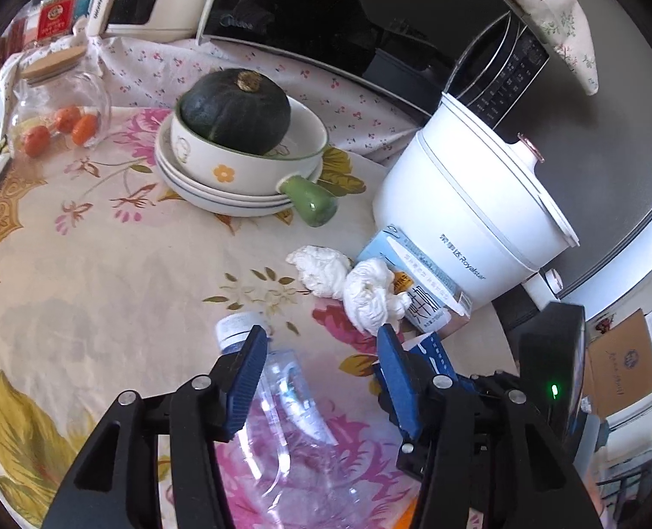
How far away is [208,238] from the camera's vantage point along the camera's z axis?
0.689 feet

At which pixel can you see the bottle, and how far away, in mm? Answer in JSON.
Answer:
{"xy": [293, 432], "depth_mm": 153}

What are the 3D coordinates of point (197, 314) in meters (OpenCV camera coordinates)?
(-0.092, 0.036, 0.172)

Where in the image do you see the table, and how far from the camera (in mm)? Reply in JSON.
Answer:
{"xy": [112, 283], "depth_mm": 150}

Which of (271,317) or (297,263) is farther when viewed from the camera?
(297,263)

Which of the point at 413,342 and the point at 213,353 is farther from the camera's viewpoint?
the point at 413,342

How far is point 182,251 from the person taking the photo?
7.57 inches

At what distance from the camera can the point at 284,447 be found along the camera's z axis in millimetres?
144

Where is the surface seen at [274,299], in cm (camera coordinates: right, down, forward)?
(-4.1, 2.7, 20.7)

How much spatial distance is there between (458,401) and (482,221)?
182mm

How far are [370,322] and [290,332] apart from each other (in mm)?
61

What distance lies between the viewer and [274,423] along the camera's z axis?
15.2 centimetres

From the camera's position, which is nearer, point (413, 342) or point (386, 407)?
point (386, 407)

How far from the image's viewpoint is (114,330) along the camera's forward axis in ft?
0.442

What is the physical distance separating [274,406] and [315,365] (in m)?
0.046

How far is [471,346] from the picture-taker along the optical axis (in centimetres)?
27.9

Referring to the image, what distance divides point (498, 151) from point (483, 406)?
190mm

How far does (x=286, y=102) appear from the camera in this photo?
207mm

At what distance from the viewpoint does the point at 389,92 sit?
300mm
